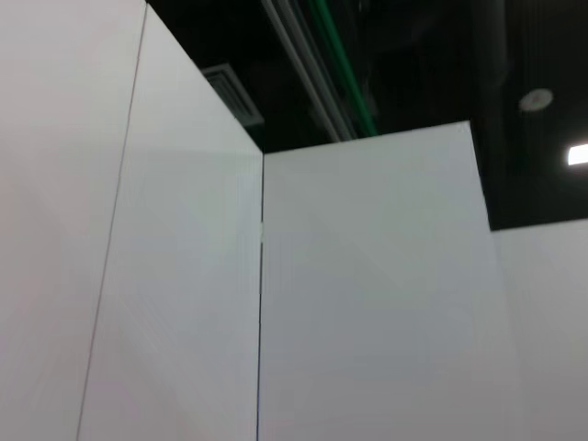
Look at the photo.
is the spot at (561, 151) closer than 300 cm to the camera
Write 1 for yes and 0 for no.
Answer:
0
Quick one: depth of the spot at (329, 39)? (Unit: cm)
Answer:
About 281.4 cm from the camera.
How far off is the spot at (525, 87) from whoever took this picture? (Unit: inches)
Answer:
It's 143.6 in away.
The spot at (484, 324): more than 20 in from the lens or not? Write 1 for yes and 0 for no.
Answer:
1
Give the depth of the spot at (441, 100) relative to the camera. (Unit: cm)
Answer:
About 364.2 cm.
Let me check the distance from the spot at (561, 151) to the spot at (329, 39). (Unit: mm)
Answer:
~2391 mm
